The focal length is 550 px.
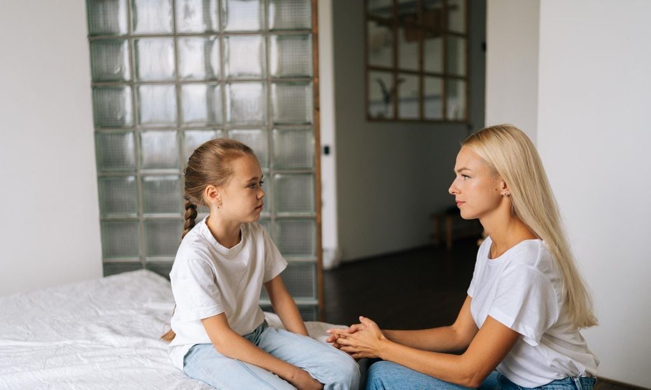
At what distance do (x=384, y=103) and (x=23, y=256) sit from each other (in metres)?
3.17

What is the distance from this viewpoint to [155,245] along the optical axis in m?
2.74

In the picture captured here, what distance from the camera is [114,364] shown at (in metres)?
1.62

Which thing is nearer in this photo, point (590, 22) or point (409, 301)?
point (590, 22)

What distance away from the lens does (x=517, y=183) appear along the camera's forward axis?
130 cm

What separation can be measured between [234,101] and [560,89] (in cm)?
145

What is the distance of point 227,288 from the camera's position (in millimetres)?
1557

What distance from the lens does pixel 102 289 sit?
238 cm

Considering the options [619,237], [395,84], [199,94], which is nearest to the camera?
[619,237]

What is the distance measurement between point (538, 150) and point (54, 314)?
2.07m

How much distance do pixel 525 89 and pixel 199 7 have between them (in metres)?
2.02

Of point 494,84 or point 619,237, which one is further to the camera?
point 494,84

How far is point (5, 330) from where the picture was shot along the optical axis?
1.94 metres

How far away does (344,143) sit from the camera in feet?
14.9

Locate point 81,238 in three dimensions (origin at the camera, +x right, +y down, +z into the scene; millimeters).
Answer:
(-1250, 223, 2820)

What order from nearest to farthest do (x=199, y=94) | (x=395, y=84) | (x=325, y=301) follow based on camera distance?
(x=199, y=94) < (x=325, y=301) < (x=395, y=84)

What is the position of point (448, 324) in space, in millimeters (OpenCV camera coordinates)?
(679, 714, 3035)

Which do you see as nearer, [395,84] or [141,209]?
[141,209]

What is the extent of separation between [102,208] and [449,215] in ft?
11.2

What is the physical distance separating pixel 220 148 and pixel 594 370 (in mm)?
1146

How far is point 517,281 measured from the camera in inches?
48.3

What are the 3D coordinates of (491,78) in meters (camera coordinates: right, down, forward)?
(1.08, -0.75, 3.56)

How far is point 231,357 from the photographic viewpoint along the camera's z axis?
1447 millimetres
